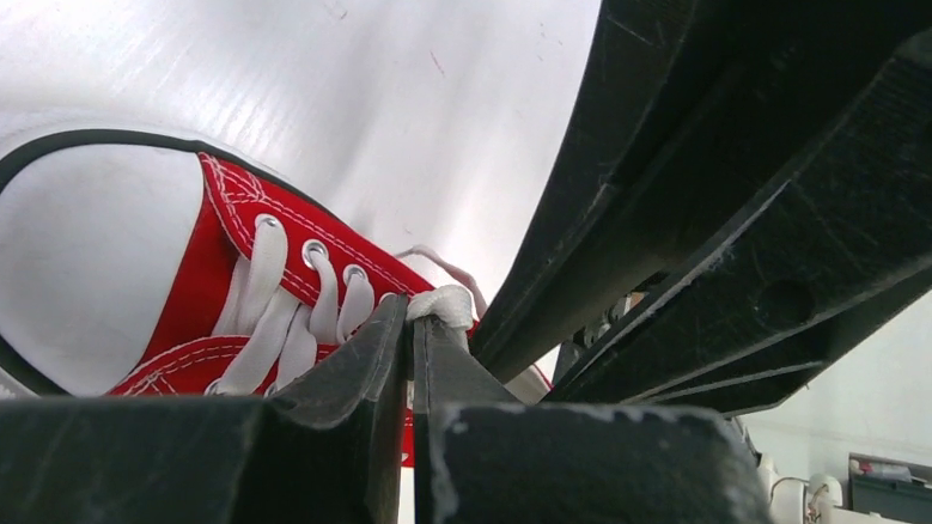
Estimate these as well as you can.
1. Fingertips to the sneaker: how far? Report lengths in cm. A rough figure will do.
7 cm from the fingertips.
